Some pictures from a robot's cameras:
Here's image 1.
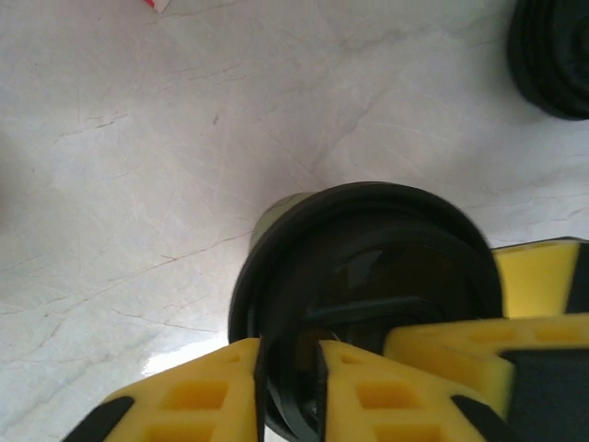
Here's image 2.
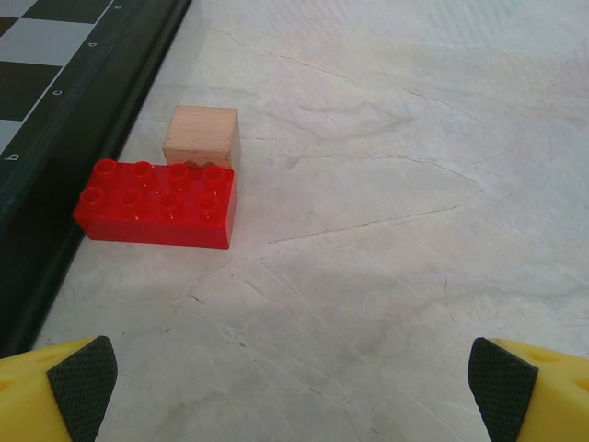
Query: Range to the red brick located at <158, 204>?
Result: Around 0.150 m.
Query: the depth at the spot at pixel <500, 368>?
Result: Around 0.081 m.
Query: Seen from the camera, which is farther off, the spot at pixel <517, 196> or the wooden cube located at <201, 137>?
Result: The spot at pixel <517, 196>.
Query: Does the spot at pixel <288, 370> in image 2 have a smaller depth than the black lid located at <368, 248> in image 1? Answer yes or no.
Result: No.
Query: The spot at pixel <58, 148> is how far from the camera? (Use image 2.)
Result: Around 0.142 m.
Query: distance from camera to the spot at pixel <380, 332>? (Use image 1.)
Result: Around 0.105 m.
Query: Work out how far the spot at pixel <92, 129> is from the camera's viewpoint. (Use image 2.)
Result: Around 0.167 m.
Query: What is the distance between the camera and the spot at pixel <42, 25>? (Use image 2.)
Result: Around 0.187 m.
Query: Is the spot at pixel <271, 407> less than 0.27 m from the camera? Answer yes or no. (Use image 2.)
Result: Yes.
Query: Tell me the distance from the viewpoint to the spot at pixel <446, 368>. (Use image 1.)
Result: Around 0.079 m.
